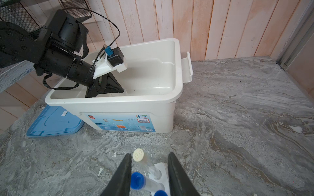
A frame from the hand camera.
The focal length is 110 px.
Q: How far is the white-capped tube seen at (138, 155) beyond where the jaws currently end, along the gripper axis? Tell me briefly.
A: Something like 3.1 centimeters.
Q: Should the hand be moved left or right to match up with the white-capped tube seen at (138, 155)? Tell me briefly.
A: Confirmed: left.
